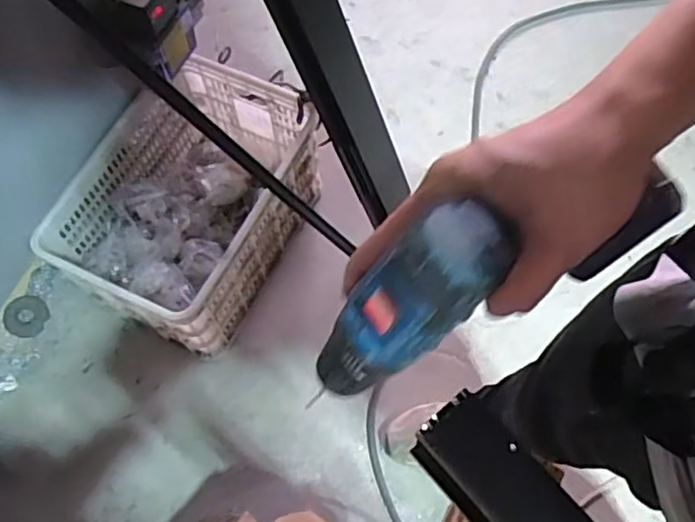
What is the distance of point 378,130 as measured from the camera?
134.5 cm

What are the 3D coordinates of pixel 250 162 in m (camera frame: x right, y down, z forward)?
(-0.179, -0.182, 1.180)

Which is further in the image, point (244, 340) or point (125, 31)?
point (244, 340)

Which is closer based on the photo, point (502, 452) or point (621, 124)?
point (621, 124)

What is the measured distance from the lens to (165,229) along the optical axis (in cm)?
140.4

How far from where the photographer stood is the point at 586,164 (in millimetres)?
277

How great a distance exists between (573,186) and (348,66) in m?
1.006

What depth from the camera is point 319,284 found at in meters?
1.456

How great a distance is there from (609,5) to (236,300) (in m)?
1.262

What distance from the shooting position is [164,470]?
4.220 ft

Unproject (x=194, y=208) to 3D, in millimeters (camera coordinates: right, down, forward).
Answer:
(-352, -122, 1468)

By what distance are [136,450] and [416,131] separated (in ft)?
3.199

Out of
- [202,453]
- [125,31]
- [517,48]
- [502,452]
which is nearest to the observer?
[502,452]

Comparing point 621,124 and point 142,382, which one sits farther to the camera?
point 142,382

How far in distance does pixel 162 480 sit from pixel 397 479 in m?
0.471

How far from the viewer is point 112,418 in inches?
53.27

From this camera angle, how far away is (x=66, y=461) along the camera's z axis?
131.6cm

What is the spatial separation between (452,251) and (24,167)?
1164 millimetres

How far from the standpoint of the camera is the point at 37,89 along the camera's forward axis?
1.152 m

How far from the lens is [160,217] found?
140.0 cm

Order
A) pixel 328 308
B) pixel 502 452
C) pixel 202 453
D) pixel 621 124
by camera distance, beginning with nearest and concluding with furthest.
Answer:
pixel 621 124
pixel 502 452
pixel 202 453
pixel 328 308

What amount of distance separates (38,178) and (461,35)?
3.689ft

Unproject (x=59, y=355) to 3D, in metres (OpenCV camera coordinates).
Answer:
(-0.639, 0.208, 1.412)
